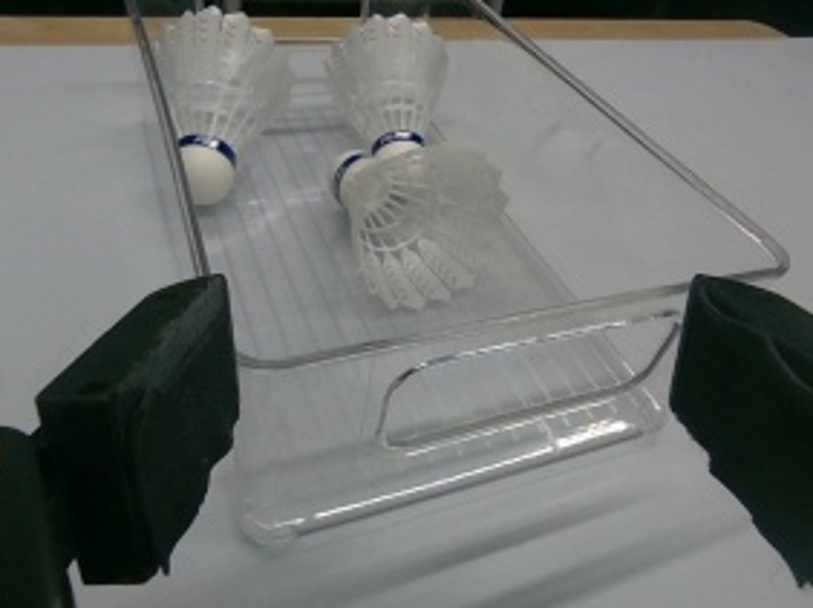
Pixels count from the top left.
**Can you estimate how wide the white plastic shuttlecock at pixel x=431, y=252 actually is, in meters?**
Probably around 0.061 meters.

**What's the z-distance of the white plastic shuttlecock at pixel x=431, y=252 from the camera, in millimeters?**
Looks like 263 millimeters.

